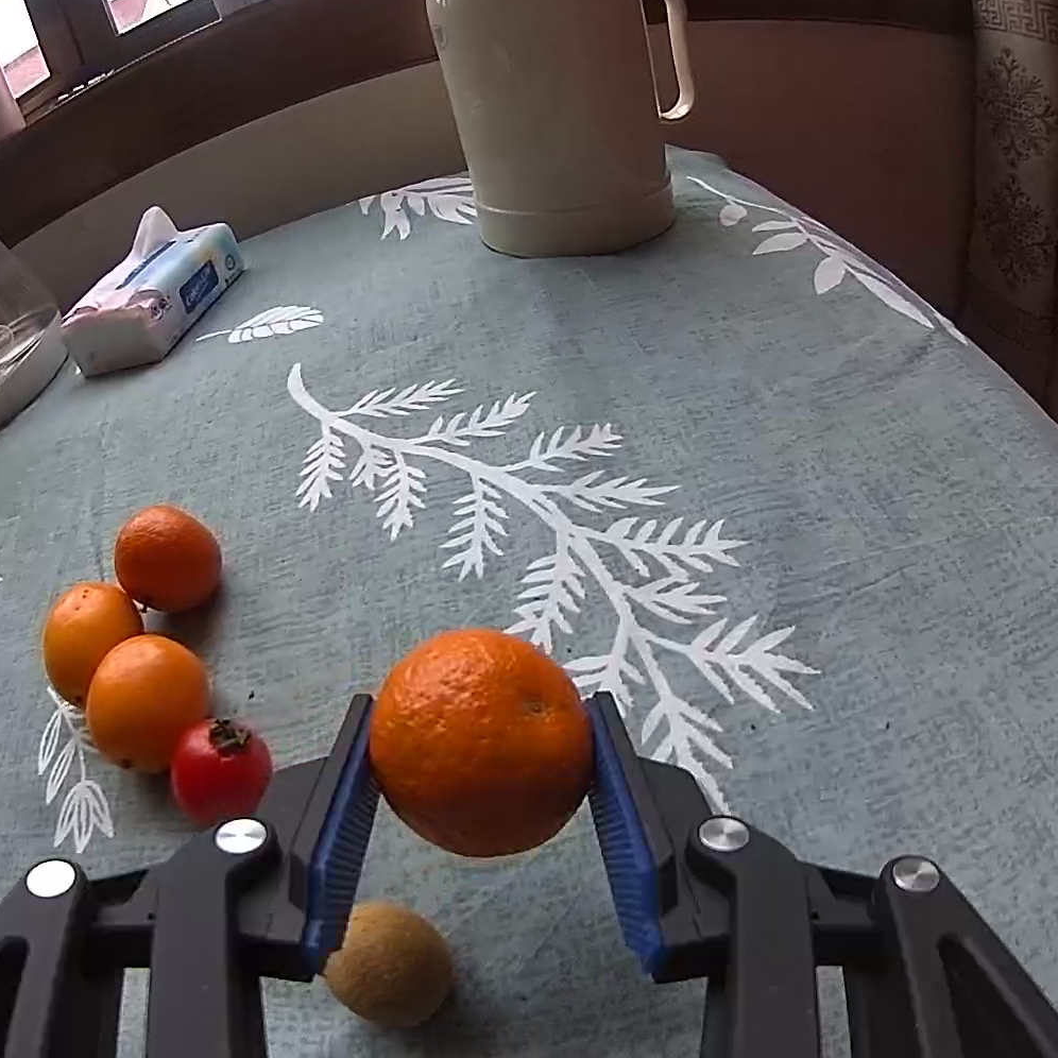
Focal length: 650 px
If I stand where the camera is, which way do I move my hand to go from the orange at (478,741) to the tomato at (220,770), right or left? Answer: Left.
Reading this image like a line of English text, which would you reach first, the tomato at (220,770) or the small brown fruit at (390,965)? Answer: The tomato.
